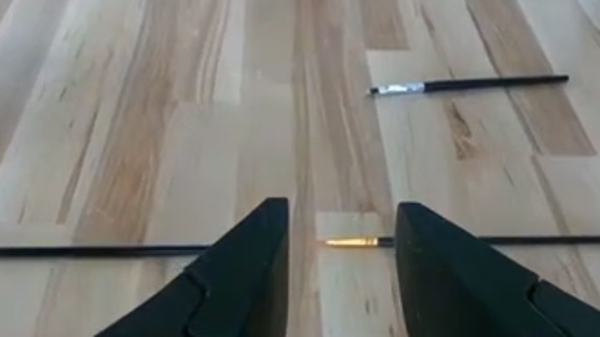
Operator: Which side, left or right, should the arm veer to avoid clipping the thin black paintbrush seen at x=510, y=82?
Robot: left
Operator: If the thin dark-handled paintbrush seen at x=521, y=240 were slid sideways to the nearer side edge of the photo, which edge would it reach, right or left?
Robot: right
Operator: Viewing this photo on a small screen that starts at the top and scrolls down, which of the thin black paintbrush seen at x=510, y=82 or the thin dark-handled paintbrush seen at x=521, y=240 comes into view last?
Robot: the thin dark-handled paintbrush
